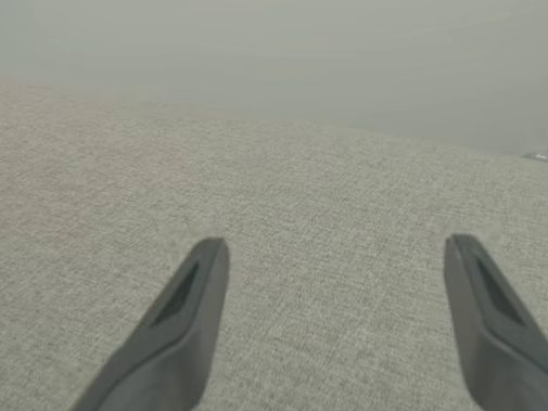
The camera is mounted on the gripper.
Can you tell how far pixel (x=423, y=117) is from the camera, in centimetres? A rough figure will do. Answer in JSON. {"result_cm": 58}
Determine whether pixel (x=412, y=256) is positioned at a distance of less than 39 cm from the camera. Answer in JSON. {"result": true}
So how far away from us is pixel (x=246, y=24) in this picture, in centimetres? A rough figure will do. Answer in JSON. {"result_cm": 63}
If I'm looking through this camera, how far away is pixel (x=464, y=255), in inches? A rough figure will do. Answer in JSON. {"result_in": 4}
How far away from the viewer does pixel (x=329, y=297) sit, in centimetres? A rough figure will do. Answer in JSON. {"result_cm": 18}
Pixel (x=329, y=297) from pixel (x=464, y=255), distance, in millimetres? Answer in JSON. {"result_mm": 93}
